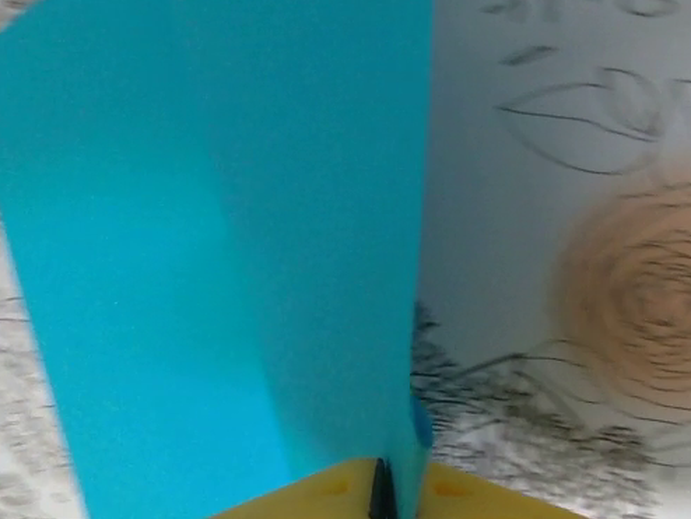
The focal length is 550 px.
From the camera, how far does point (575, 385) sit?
0.097m

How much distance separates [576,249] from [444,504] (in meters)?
0.050

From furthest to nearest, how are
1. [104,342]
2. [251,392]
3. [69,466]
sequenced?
[69,466]
[104,342]
[251,392]

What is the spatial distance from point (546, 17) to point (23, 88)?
14.8cm

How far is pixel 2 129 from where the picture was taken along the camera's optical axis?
6.87 inches

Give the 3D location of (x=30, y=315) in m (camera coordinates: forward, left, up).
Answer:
(0.184, 0.104, -0.019)

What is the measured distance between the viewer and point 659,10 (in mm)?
82

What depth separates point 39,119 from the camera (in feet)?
0.540

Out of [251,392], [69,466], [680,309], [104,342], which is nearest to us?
[680,309]

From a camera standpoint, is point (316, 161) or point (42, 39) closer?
point (316, 161)

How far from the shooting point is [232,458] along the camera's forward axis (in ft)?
0.481

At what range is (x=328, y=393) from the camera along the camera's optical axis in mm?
126

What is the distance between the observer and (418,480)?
0.249ft

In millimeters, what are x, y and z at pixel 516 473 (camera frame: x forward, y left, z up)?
(106, -35, -43)

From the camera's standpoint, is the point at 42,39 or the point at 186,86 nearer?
the point at 186,86

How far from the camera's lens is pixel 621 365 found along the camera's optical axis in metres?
0.093

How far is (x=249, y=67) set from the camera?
0.403ft

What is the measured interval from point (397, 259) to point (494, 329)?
0.94 inches

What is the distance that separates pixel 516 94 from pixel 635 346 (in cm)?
4.9

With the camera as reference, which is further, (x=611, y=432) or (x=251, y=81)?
(x=251, y=81)

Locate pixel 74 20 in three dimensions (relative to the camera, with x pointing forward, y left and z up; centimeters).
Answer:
(15.0, 7.1, 6.3)

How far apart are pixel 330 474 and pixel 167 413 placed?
3.56 inches
